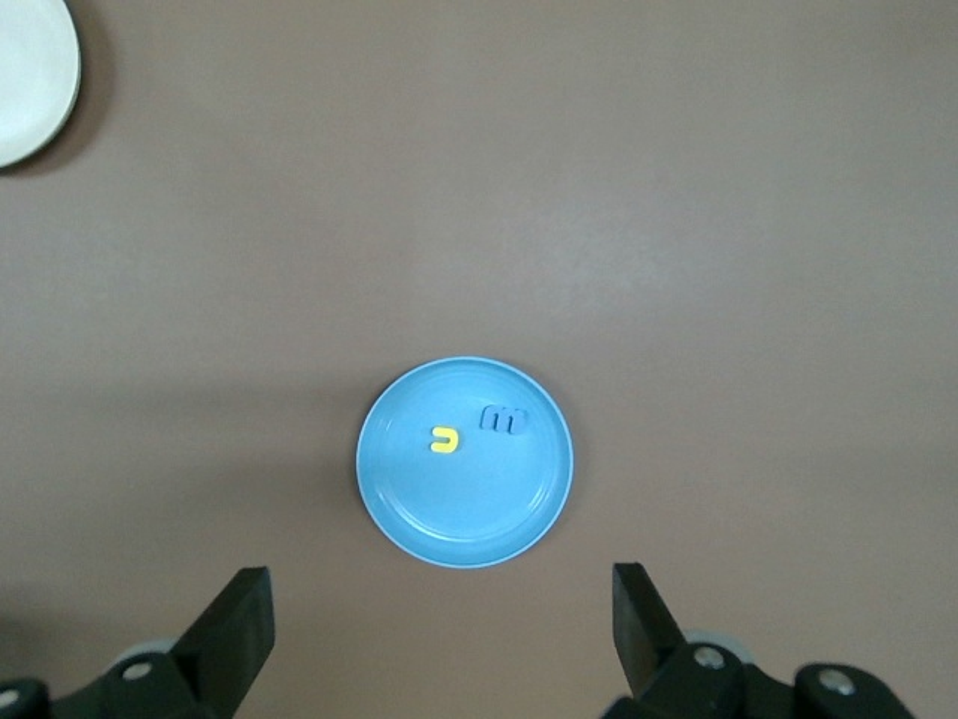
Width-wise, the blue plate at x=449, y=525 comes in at 20.0 cm.
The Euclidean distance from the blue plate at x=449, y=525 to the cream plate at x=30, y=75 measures 55.7 cm.
